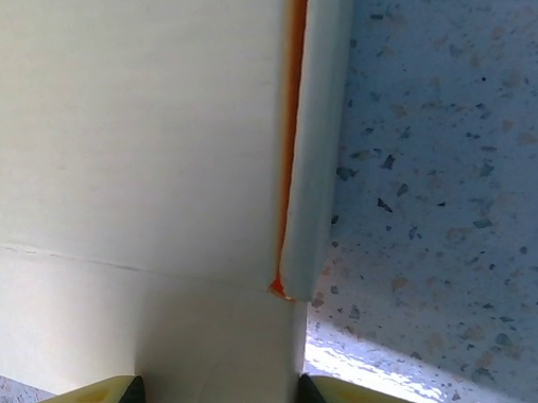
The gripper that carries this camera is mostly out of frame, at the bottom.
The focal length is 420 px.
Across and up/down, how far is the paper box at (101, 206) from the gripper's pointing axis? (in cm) The gripper should go 2.6 cm left and 3.9 cm up.
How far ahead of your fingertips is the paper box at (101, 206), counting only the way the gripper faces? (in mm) Roughly 17 mm ahead of the tips.
